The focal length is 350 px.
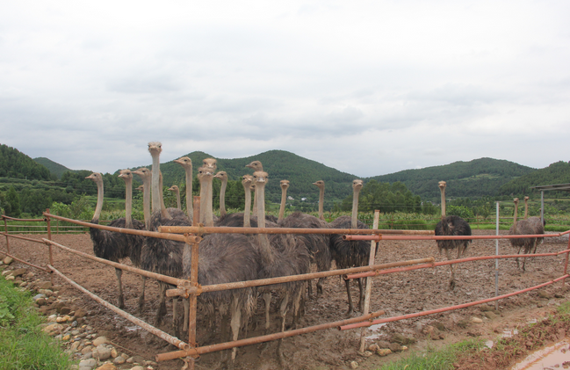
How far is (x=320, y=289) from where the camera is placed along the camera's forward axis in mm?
6043

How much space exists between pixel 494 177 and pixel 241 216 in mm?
82726

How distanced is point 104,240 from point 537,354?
5.68 metres

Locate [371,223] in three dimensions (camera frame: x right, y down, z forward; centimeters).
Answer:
(527, 237, 2156)

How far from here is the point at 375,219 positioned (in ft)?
12.8

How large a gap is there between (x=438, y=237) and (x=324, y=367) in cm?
183

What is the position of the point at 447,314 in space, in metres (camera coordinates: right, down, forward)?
(2.36, 1.88, 5.12)

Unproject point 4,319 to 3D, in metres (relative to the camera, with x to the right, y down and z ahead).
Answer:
(-3.12, 1.50, 3.93)

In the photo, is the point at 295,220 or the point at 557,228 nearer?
the point at 295,220

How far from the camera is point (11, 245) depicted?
32.0ft

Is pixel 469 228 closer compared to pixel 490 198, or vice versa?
pixel 469 228

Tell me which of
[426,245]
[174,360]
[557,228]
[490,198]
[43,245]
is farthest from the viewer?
[490,198]

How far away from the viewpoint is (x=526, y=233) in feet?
30.1

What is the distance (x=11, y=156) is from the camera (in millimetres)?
56812

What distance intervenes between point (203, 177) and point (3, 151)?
228ft

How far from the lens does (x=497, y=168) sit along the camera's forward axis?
260 feet

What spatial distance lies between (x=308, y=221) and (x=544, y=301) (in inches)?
161

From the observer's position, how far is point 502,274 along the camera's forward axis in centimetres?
778

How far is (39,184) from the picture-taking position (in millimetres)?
47875

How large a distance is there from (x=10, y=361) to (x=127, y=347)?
1139mm

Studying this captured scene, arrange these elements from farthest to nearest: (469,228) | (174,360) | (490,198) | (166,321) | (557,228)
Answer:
(490,198), (557,228), (469,228), (166,321), (174,360)

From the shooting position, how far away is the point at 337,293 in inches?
242
